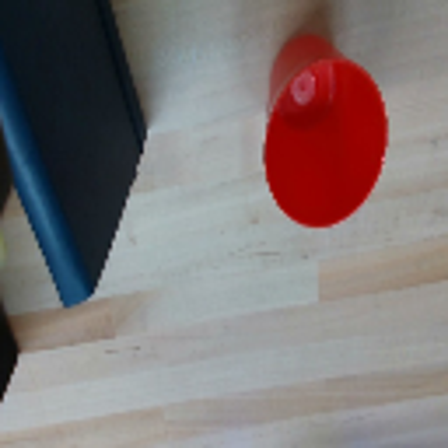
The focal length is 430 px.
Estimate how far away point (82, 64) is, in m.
0.241
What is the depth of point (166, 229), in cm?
37.0
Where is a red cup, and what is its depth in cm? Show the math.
Location: (327, 134)
Opposite edges: (267, 131), (386, 131)
Span in the image = 386 - 267 = 119 px
True span ≈ 8.4 cm
Distance from the camera = focal length * true span / span in the image = 430 * 8.4 / 119 = 30.4 cm
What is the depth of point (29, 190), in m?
0.186
